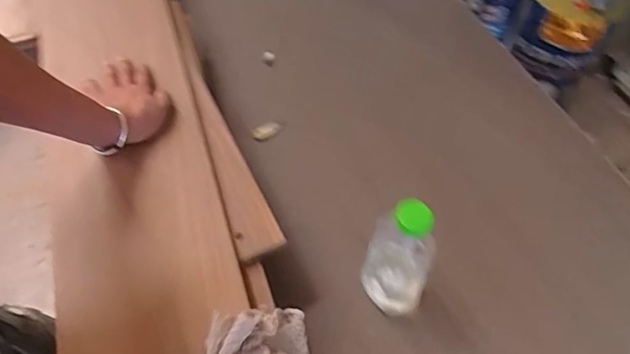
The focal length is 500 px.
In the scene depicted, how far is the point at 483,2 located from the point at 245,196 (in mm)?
1383

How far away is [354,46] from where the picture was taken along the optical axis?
3.785ft

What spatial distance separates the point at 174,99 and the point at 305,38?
1.745 feet

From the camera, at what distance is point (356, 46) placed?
45.37 inches

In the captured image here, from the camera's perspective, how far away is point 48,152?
5.393 feet

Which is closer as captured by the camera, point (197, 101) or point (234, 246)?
point (234, 246)

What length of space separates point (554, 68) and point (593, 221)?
80.8cm

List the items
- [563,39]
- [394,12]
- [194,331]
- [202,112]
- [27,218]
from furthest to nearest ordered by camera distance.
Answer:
1. [27,218]
2. [563,39]
3. [394,12]
4. [202,112]
5. [194,331]

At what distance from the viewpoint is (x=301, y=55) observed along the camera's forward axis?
118.5 cm

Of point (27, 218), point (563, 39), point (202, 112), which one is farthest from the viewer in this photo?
point (27, 218)

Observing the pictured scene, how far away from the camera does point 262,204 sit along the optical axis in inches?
25.59

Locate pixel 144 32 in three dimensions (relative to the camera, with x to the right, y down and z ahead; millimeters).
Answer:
(-306, -259, 898)

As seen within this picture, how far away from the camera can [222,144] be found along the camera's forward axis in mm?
699

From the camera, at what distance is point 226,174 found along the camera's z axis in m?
0.674

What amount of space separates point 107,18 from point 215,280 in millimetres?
667

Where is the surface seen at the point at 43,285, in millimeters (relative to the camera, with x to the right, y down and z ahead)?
(-767, 305, 1409)

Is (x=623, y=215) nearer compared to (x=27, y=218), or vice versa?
(x=623, y=215)

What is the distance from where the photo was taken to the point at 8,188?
1542 mm

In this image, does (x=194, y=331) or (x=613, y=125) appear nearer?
(x=194, y=331)

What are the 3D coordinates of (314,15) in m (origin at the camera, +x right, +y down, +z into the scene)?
(-0.001, -0.374, 1.154)

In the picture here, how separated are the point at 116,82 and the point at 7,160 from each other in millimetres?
1108

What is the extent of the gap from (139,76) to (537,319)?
0.688m

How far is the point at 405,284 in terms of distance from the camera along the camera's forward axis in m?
0.659
